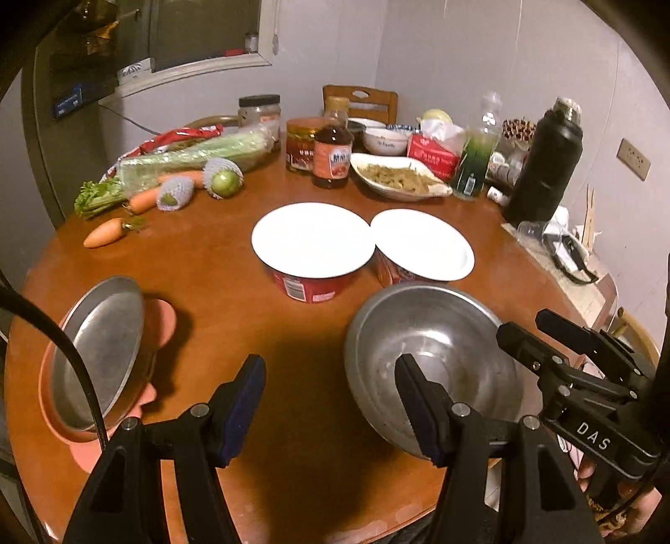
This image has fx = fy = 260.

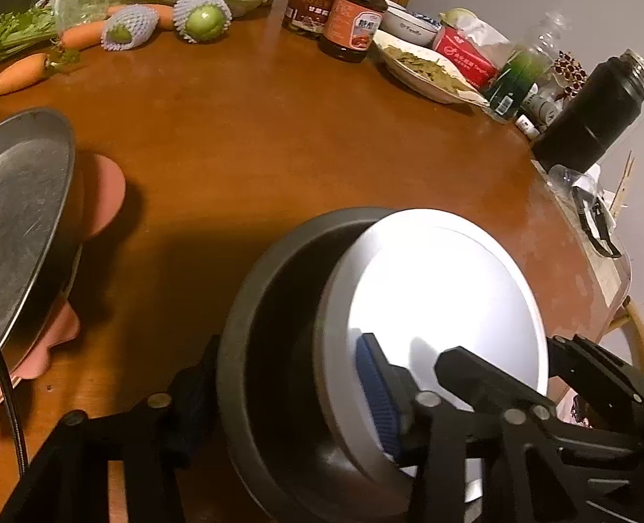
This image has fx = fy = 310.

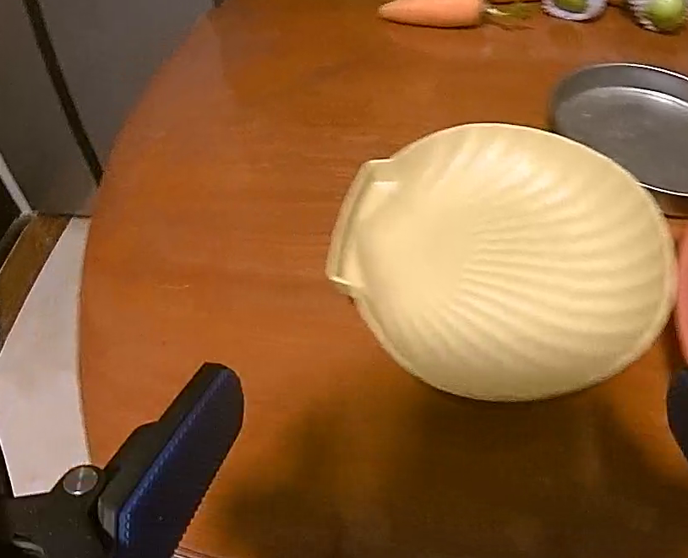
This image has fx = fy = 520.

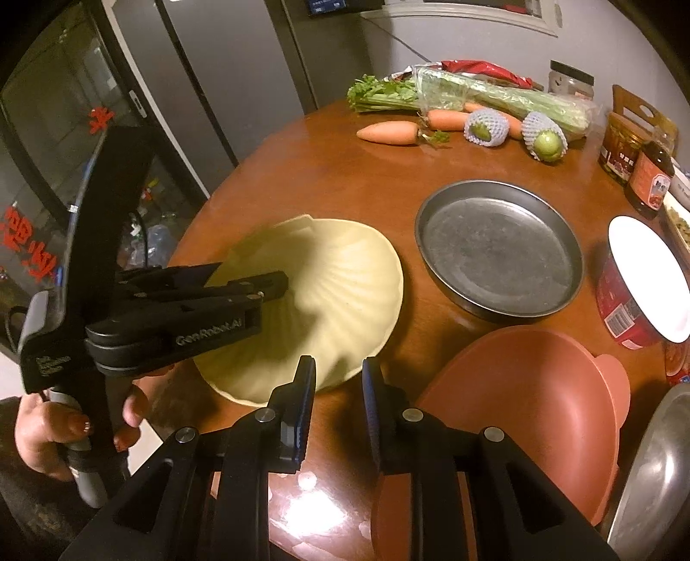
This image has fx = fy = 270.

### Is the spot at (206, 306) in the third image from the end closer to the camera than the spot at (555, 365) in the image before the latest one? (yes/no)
Yes.

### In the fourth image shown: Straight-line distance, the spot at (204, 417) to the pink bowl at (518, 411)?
Around 0.207 m.

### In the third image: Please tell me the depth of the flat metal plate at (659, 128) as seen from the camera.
Around 0.276 m.

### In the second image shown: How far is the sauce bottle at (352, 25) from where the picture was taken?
Around 0.270 m.

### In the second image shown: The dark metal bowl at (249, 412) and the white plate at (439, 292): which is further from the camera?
The white plate.

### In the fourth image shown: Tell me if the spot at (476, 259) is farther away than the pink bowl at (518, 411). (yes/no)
Yes.

